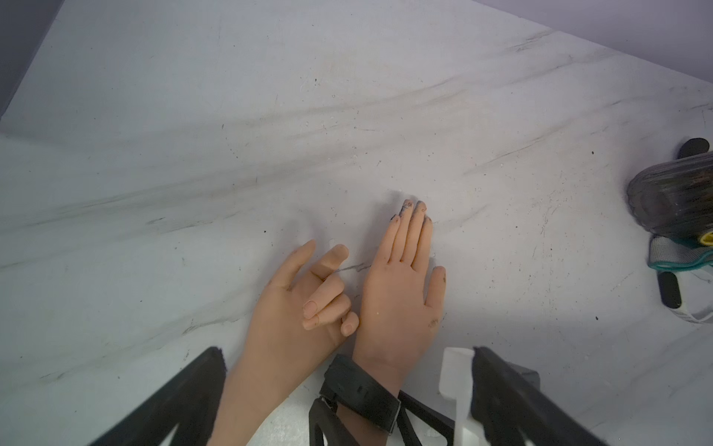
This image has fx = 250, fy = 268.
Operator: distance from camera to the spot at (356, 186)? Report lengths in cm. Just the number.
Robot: 30.4
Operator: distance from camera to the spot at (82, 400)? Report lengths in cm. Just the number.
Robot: 21.3
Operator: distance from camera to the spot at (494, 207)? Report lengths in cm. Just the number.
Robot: 33.4
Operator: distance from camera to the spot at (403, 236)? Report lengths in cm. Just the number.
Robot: 27.5
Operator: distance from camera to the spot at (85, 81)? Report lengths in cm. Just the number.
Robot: 27.5
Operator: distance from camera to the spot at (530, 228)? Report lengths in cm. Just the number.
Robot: 33.7
